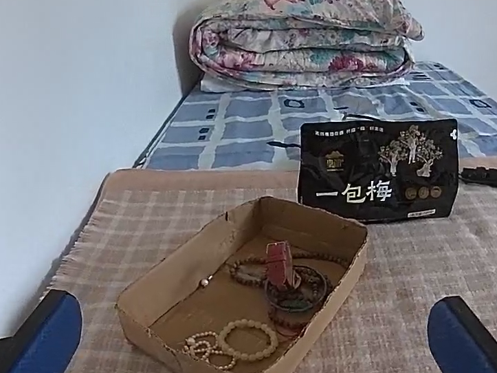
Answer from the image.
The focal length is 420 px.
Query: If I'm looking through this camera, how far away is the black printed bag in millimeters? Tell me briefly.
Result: 581 millimeters from the camera.
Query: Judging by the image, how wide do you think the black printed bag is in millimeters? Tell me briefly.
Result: Around 146 millimeters across.
